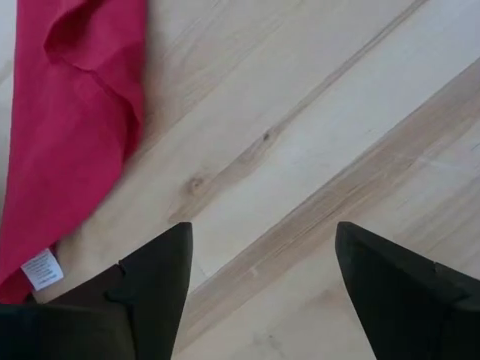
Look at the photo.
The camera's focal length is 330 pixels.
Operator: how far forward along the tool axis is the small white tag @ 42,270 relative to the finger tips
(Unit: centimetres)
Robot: 11.0 centimetres.
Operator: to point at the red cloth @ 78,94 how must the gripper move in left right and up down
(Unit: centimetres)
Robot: 11.3 centimetres left, 3.8 centimetres up.
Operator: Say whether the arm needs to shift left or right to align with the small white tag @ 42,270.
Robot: Left.
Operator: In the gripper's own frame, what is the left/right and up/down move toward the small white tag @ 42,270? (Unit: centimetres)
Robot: 15.9 centimetres left, 9.1 centimetres down.
